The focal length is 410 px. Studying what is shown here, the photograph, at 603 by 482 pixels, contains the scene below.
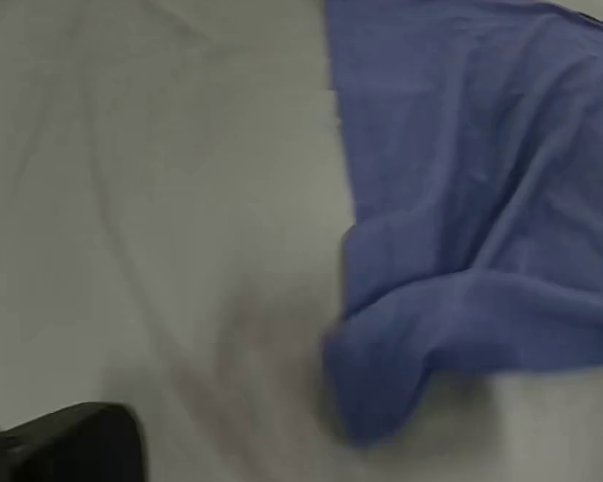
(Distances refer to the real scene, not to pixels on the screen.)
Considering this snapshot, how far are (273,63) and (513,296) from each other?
224 mm

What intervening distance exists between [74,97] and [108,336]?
18.8 cm

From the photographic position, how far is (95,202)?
0.682ft

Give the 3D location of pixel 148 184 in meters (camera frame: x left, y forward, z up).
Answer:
(0.083, 0.215, 0.029)

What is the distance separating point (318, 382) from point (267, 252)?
0.065 meters

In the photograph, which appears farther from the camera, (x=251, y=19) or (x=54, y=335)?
(x=251, y=19)

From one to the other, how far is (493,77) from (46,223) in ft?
1.046

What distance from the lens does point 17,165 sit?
22.5cm

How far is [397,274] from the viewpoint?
0.188m

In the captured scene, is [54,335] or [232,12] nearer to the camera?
[54,335]

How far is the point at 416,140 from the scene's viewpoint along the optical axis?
23.8 cm

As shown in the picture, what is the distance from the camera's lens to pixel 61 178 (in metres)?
0.218

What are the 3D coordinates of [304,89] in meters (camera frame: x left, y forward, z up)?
(0.000, 0.265, 0.101)

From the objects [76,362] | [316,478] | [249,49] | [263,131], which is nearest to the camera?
[316,478]

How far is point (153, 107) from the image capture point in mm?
253

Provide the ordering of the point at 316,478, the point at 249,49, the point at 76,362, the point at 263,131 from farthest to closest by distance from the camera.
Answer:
1. the point at 249,49
2. the point at 263,131
3. the point at 76,362
4. the point at 316,478

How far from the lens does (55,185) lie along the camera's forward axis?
8.46 inches

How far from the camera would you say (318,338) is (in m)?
0.169

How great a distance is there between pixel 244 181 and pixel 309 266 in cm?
6.1

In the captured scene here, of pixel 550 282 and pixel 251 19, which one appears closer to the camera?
pixel 550 282

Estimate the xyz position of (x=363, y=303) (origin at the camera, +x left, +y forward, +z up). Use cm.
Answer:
(-2.7, 18.0, -2.8)

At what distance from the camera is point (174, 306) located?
6.94 inches
